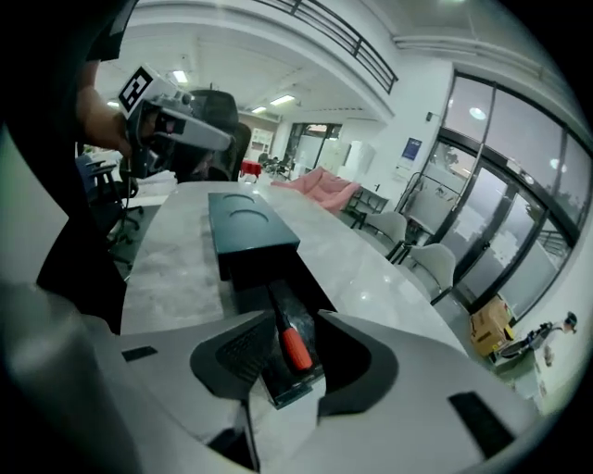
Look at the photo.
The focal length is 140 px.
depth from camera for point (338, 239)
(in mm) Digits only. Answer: 471
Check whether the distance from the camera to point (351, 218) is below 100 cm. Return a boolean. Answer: False
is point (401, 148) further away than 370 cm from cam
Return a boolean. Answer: False
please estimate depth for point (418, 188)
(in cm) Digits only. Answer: 215.4
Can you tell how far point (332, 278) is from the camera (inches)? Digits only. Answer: 12.4
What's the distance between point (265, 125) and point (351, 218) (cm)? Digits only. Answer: 521.6
